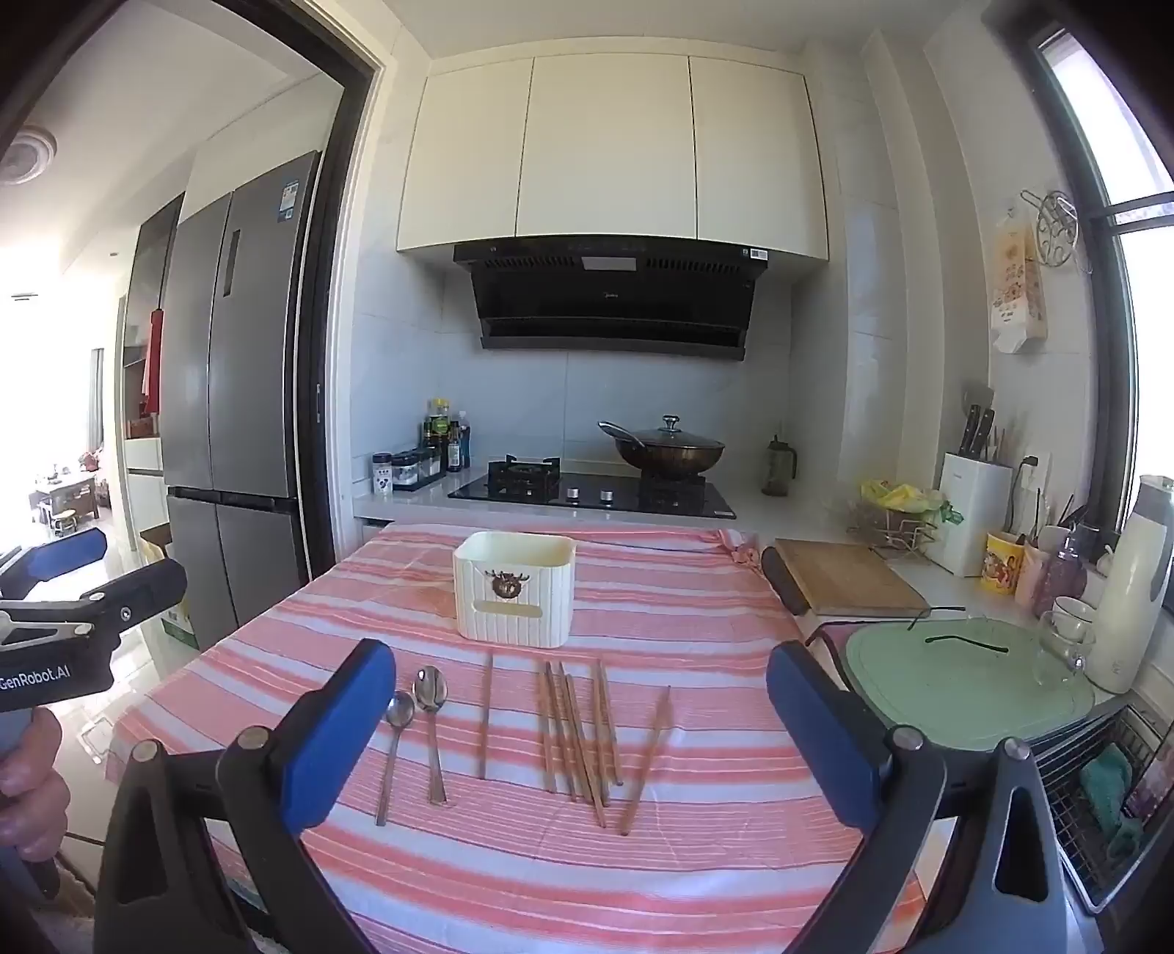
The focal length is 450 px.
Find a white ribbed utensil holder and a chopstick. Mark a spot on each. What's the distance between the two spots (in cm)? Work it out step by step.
White ribbed utensil holder: at (515, 581), depth ~ 58.2 cm
Chopstick: at (662, 717), depth ~ 46.8 cm
Gap in the image plane ~ 22.7 cm
Depth gap = 58.2 - 46.8 = 11.4 cm
Straight-line distance = sqrt(gap in the image plane**2 + depth gap**2) = sqrt(22.7**2 + 11.4**2) = 25.4 cm
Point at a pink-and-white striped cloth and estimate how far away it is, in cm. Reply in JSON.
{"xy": [735, 846], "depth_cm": 28.3}
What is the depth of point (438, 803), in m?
0.325
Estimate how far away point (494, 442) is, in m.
1.621
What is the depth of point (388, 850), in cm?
26.2
